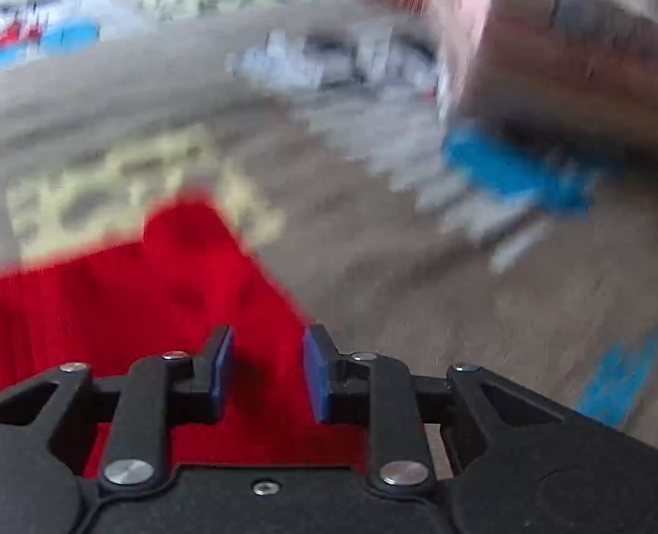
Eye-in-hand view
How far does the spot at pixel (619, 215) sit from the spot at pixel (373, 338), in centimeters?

About 24.4 cm apart.

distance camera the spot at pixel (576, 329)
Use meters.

About 0.234 m.

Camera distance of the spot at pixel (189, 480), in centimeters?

About 6.1 cm.

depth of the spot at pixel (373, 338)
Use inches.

About 8.6 in from the camera.

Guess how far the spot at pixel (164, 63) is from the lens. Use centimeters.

I'd say 39.8 cm.

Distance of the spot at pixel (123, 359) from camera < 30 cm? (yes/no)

Yes

